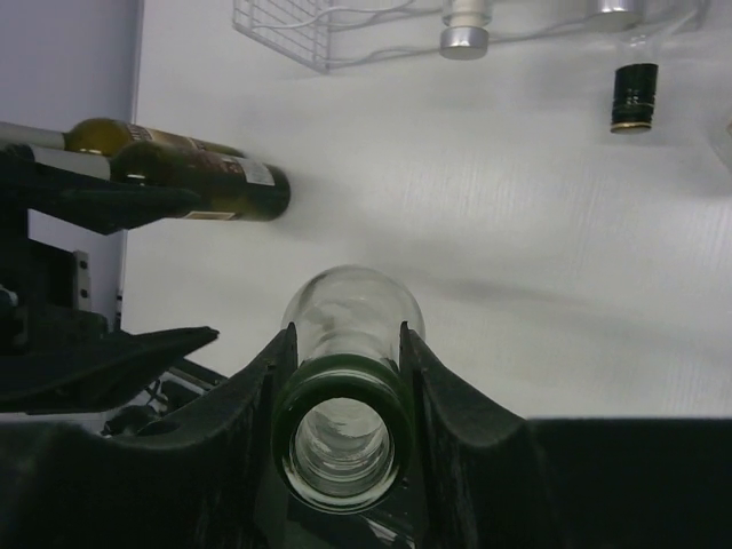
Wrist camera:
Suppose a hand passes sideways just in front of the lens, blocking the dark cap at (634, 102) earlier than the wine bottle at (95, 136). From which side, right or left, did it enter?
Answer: Right.
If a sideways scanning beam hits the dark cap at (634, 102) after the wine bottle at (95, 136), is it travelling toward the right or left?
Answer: Right.
